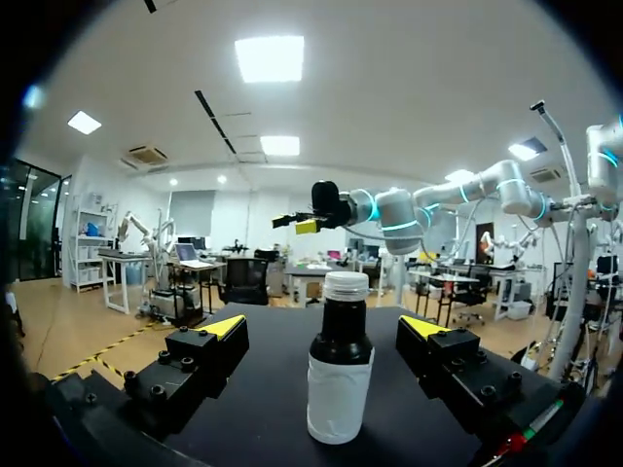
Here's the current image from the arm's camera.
The distance between the lens and the spot at pixel (176,90) is 1.23 m.
The depth of the spot at pixel (169,97) is 1.28 m.
Ranking the spot at pixel (282,89) and the spot at pixel (402,167) by depth, the farther comes out as the spot at pixel (402,167).
Of the spot at pixel (315,127) and the spot at pixel (357,165), the one in front from the camera's view is the spot at pixel (315,127).
The range from the camera to the spot at pixel (458,286) is 2.77 m.
Taking depth into account, the spot at pixel (176,90) and the spot at pixel (458,286) are 4.54 m apart.
